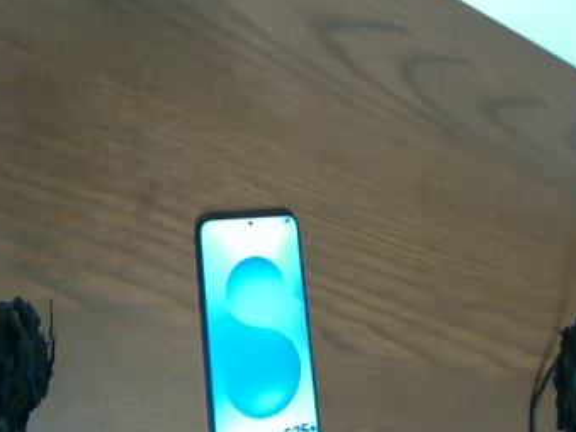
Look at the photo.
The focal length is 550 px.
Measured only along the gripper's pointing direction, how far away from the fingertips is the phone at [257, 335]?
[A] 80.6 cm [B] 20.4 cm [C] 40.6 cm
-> B
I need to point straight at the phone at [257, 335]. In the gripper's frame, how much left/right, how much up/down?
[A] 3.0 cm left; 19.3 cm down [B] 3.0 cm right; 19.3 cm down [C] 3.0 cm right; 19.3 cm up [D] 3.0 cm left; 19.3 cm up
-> A
